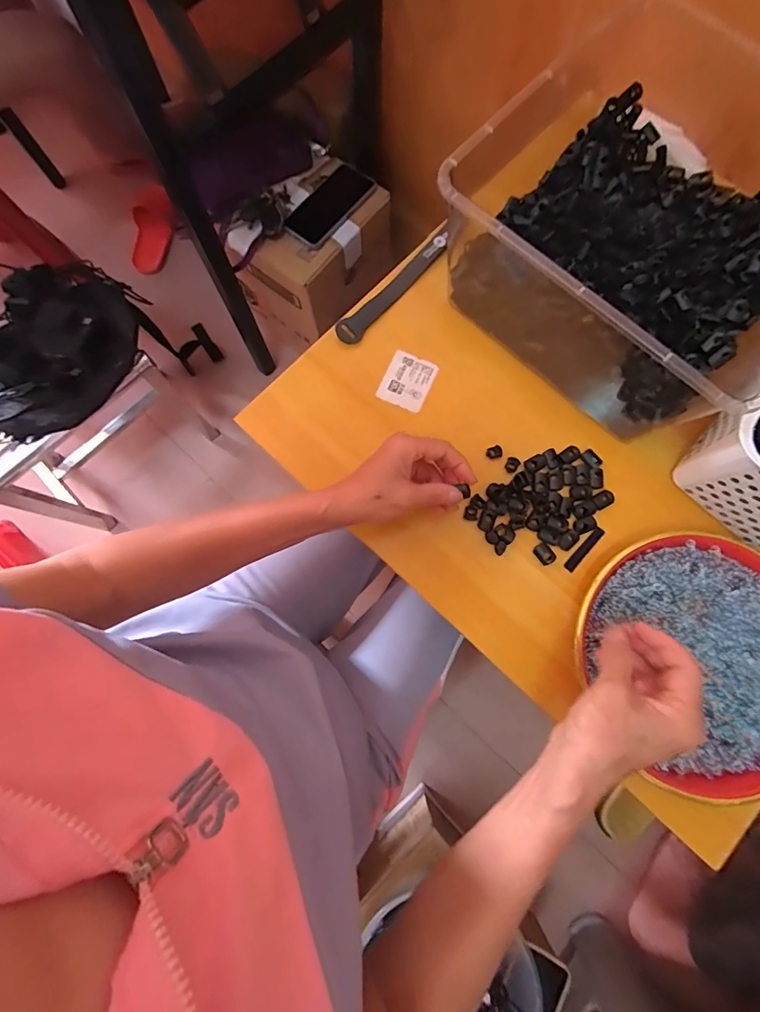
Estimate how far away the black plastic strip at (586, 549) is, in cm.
43.2
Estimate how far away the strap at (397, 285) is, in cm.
48.2
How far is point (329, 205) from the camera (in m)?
0.747
